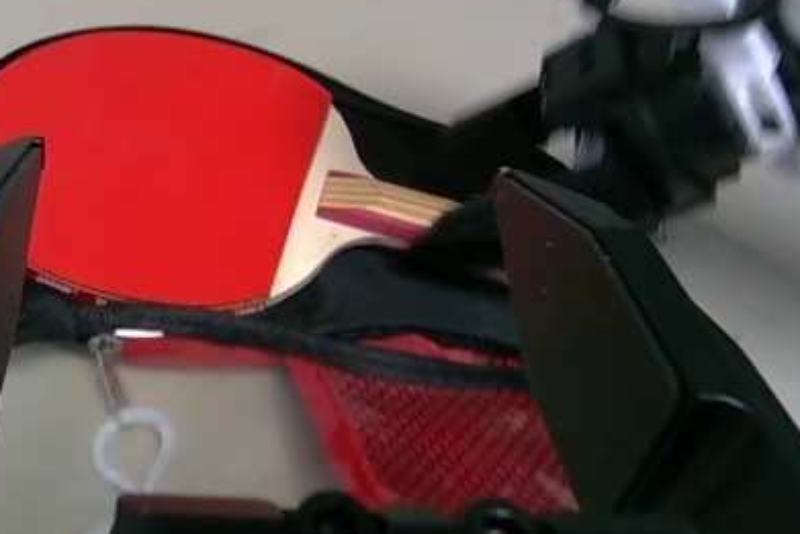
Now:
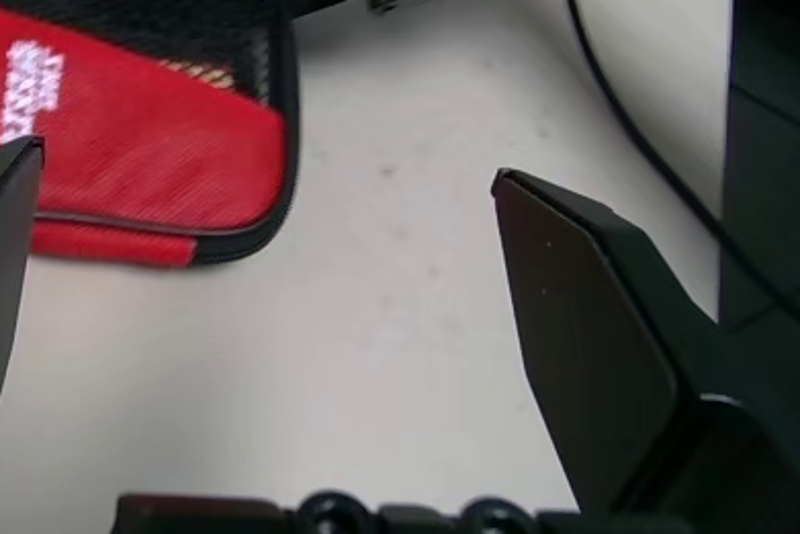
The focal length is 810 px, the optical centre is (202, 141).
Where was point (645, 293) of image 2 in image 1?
on the gripper
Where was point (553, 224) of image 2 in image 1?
on the gripper
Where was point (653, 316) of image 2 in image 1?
on the gripper
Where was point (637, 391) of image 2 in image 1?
on the gripper
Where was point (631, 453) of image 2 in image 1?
on the gripper
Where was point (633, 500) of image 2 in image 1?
on the gripper
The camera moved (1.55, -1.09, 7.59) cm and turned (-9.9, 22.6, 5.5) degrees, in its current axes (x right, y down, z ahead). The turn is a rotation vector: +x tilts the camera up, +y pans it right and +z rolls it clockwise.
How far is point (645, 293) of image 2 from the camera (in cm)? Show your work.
Match in image 1: it moves with the camera, so can't triangulate
Estimated depth ≈ 8.9 cm
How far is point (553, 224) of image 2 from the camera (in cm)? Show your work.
Match in image 1: it moves with the camera, so can't triangulate
Estimated depth ≈ 10.8 cm
